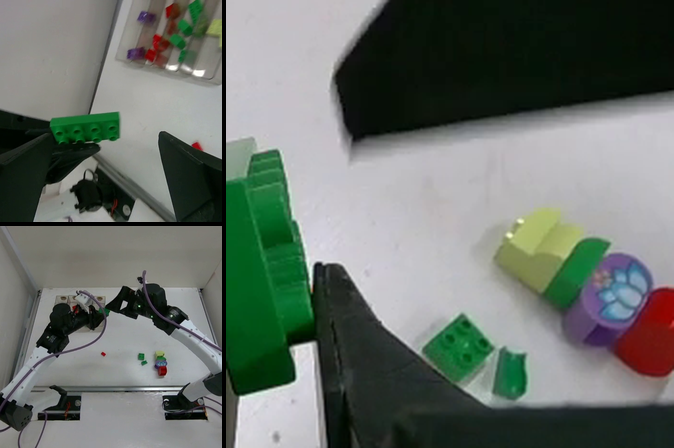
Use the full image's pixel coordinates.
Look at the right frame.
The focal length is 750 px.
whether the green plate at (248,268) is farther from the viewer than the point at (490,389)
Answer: nope
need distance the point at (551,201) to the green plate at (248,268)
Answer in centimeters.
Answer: about 51.6 centimeters
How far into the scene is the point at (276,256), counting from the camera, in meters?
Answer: about 0.115 meters
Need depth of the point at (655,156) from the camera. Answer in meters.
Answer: about 0.671 meters
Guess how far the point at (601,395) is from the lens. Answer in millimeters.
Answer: about 540 millimeters
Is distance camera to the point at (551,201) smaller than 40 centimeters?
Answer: nope
